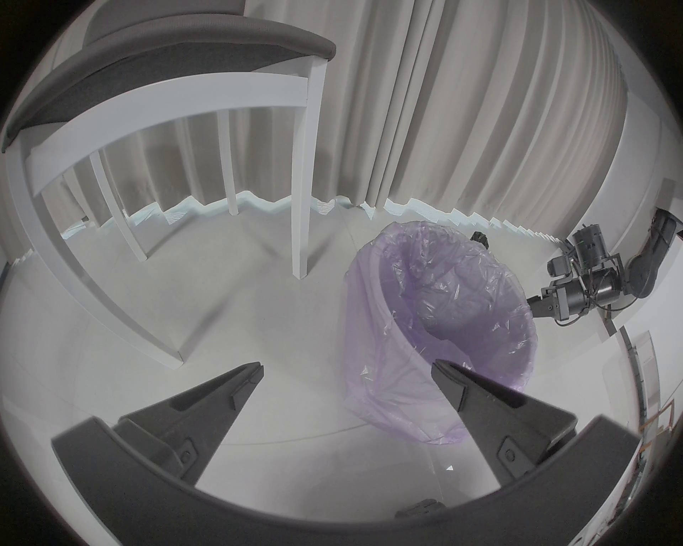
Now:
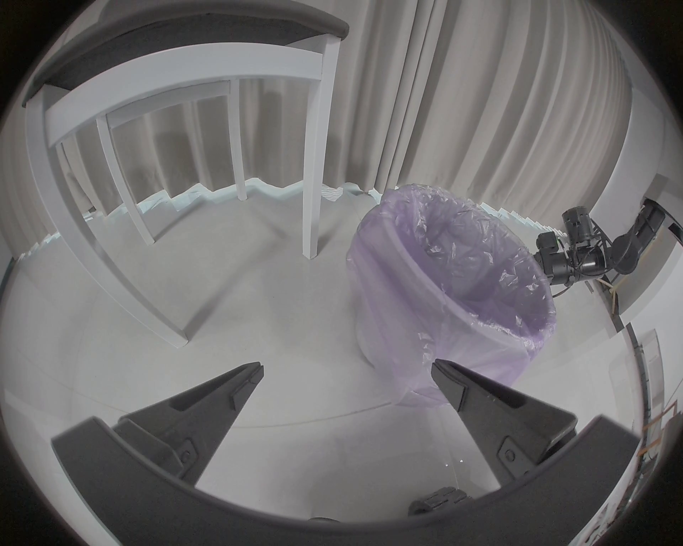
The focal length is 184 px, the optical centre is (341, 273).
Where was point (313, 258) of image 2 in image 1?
[303, 278]
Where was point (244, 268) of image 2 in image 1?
[235, 288]
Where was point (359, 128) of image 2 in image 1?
[350, 142]
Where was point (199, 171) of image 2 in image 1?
[190, 184]
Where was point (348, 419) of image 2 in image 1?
[337, 436]
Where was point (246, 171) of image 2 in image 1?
[237, 185]
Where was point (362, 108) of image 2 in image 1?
[354, 122]
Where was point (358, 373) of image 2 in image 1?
[346, 393]
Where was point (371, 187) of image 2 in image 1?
[363, 200]
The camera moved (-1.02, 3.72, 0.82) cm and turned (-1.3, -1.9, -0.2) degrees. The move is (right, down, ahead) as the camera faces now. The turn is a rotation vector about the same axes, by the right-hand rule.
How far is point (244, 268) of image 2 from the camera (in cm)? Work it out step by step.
Match in image 1: (235, 288)
Lens distortion: too large to triangulate
Estimated depth ≈ 39.0 cm
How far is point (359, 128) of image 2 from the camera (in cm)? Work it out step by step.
Match in image 1: (350, 142)
Lens distortion: too large to triangulate
Estimated depth ≈ 53.9 cm
